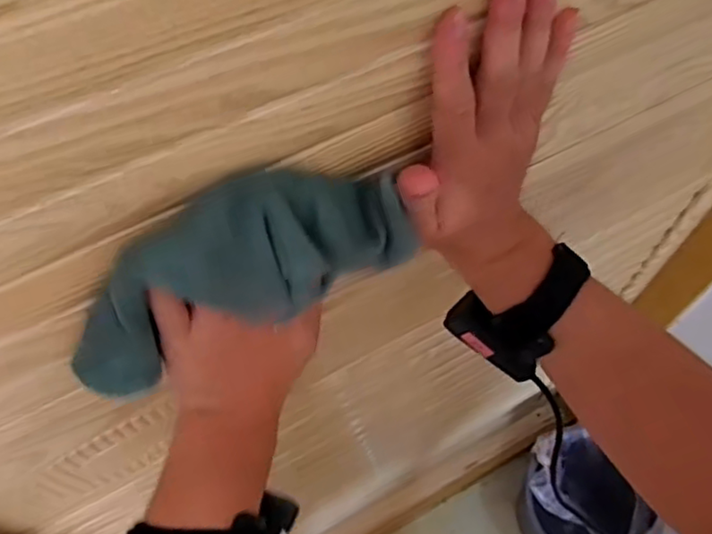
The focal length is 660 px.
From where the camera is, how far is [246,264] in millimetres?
320

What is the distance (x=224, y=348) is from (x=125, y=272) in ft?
0.315

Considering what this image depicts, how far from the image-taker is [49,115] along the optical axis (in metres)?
0.238

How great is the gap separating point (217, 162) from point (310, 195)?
0.171 feet

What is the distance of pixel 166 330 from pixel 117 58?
0.574 ft

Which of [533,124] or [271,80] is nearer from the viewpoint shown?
[271,80]

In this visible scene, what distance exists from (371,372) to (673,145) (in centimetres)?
93.2

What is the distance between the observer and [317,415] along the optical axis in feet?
4.658

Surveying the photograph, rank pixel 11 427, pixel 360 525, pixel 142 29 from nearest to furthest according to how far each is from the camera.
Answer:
pixel 142 29 → pixel 11 427 → pixel 360 525

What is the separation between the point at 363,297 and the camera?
1.396 metres

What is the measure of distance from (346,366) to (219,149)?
3.802 feet

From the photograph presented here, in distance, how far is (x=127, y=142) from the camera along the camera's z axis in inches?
10.46

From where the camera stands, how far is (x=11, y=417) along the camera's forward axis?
1.321 ft

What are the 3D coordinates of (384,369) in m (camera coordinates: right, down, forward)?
(0.061, 0.218, 1.416)

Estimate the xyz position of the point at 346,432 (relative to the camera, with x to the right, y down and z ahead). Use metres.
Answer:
(-0.021, 0.354, 1.428)

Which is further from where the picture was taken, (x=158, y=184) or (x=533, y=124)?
(x=533, y=124)

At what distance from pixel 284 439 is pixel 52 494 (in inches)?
36.09

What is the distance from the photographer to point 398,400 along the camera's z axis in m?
1.424

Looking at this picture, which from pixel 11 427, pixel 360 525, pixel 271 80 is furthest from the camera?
pixel 360 525

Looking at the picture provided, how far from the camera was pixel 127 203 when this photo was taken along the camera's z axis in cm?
29.3

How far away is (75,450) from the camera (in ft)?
1.557

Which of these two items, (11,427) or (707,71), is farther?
(707,71)

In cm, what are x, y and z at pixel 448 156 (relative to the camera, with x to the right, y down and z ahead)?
(4.8, -5.8, 34.5)
